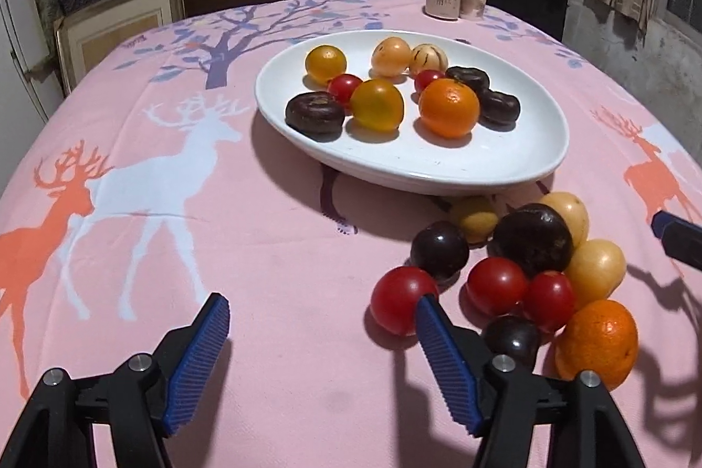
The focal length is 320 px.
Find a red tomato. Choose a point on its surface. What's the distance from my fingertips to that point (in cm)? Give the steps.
Where the fingertips would meet: at (320, 301), depth ≈ 13.1 cm
Red tomato: at (397, 294), depth ≈ 12.7 cm
Ahead = object depth - fingertip depth = 12.7 - 13.1 = -0.4 cm
Right of the fingertips ≈ 3.1 cm
Down from the fingertips ≈ -0.3 cm
Distance = √(ahead² + right² + down²) = √((-0.4)² + 3.1² + (-0.3)²) = 3.1 cm
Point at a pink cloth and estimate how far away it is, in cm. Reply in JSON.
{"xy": [324, 441], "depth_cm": 10.9}
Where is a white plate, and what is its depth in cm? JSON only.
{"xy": [493, 159], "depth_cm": 20.6}
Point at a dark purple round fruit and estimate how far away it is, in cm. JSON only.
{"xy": [441, 247], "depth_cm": 14.6}
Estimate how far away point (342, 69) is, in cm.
26.2
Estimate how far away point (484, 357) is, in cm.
7.6
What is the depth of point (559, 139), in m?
0.185
